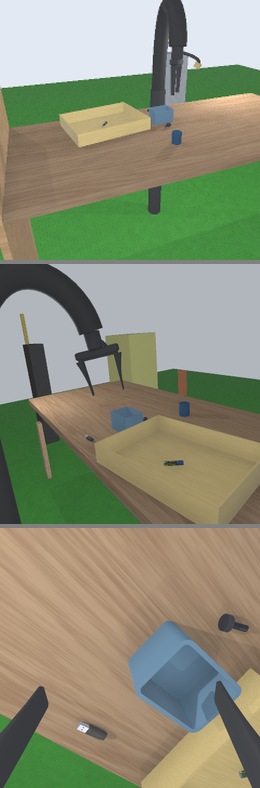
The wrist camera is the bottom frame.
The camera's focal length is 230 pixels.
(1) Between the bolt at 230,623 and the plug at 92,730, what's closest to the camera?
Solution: The bolt
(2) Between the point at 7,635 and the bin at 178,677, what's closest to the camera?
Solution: The point at 7,635
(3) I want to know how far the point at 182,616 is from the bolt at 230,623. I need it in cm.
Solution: Roughly 5.1cm
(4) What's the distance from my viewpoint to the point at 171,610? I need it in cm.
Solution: Roughly 23.5cm
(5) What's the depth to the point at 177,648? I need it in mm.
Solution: Roughly 191mm
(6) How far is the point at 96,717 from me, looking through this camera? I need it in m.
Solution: Roughly 0.284m
